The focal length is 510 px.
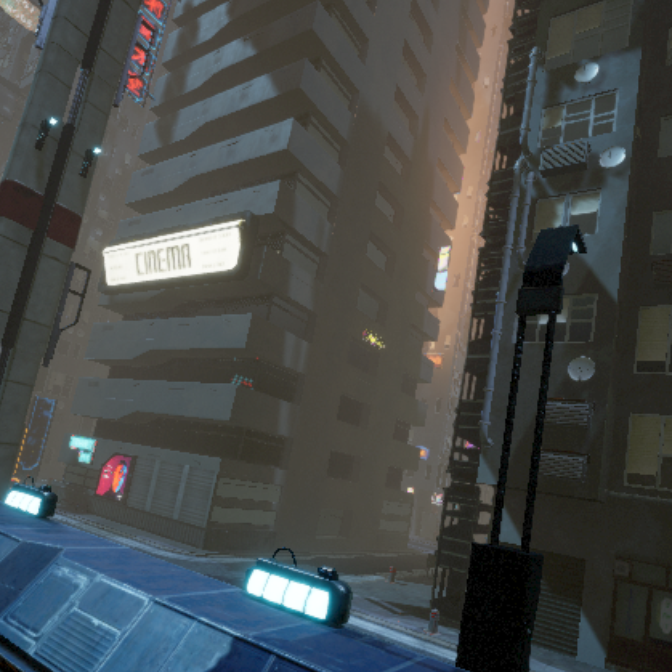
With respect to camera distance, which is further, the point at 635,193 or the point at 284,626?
the point at 635,193

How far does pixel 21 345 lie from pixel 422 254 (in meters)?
25.2

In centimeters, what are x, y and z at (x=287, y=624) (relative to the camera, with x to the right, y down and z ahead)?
(-46, 275, 457)

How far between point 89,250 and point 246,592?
153 feet

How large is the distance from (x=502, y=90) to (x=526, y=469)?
13.6 meters

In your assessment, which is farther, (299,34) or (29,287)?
(299,34)

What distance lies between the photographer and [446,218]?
3694cm

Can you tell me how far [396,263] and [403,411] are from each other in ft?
29.3

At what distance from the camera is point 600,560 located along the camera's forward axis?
12.3m

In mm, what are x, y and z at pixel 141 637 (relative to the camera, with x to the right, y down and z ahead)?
(-1776, 2765, 4430)

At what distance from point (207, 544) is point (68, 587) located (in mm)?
14712

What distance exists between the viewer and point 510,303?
14557 millimetres

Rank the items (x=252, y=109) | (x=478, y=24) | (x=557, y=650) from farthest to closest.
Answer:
(x=478, y=24)
(x=252, y=109)
(x=557, y=650)

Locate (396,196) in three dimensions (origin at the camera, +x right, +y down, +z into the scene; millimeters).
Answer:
(3620, -7895, 31217)

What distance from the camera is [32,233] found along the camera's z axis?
52.3 feet

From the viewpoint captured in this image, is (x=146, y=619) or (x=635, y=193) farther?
(x=635, y=193)

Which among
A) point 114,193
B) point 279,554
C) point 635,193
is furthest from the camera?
point 114,193

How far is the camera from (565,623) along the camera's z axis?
1225 cm

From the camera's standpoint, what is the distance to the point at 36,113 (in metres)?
16.2

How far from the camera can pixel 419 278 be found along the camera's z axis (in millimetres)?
33410

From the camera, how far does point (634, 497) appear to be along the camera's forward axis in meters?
12.0

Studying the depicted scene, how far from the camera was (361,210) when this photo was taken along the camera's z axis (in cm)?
2817

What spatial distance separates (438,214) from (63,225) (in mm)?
25734
